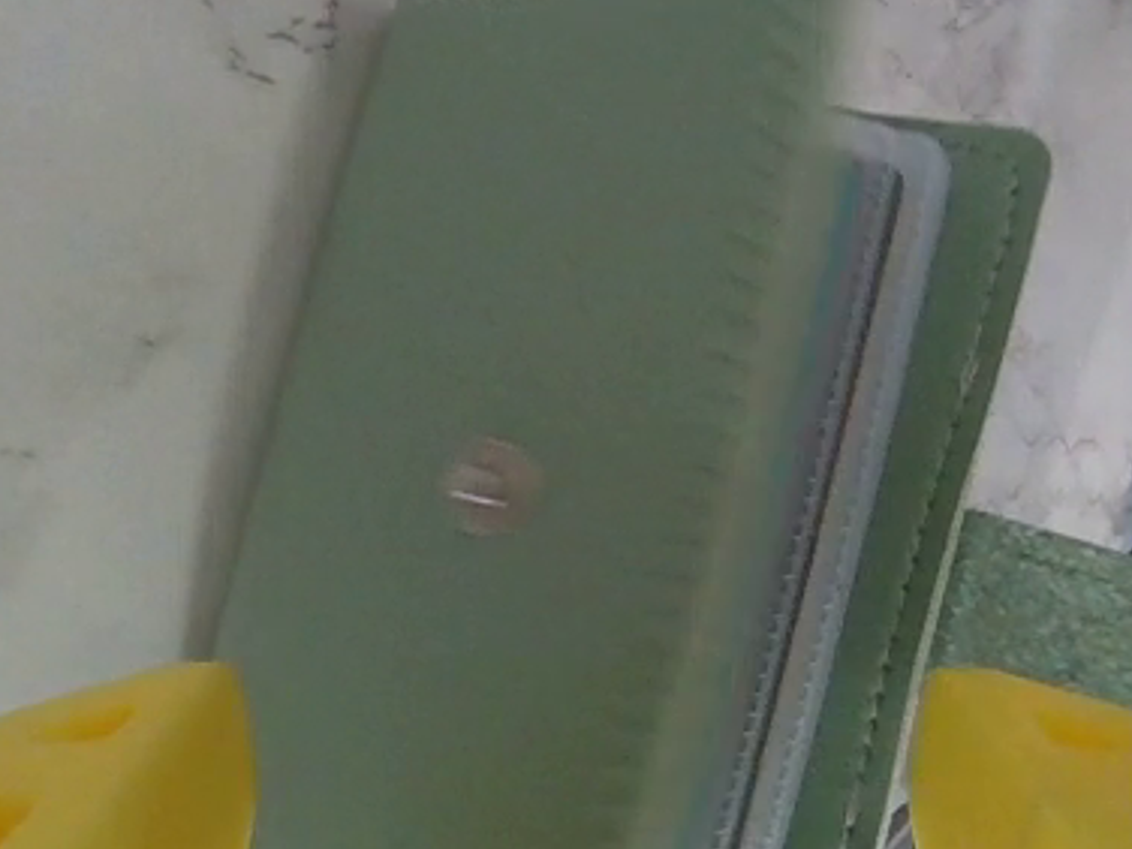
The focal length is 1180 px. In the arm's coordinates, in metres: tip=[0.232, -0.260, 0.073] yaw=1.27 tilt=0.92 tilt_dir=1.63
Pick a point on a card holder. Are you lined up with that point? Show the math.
Card holder: at (576, 549)
Where the gripper would land, going straight down: (157, 537)
Gap right in the picture ≈ 0.013 m
Gap up in the picture ≈ 0.008 m
Picture right, in the arm's axes = (cos(yaw), sin(yaw)) = (cos(1.27), sin(1.27)) = (0.296, 0.955)
Picture up, in the arm's axes = (-sin(yaw), cos(yaw)) = (-0.955, 0.296)
Move = gap right * picture right + gap up * picture up = 0.013 * (0.296, 0.955) + 0.008 * (-0.955, 0.296) = (-0.004, 0.015) m
Target = tip + move = (0.232, -0.260) + (-0.004, 0.015) = (0.228, -0.245) m
Distance to move = sqrt((-0.004)^2 + 0.015^2) = 0.016 m
Lined up (within 0.02 m)? 0.016 < 0.02, so yes
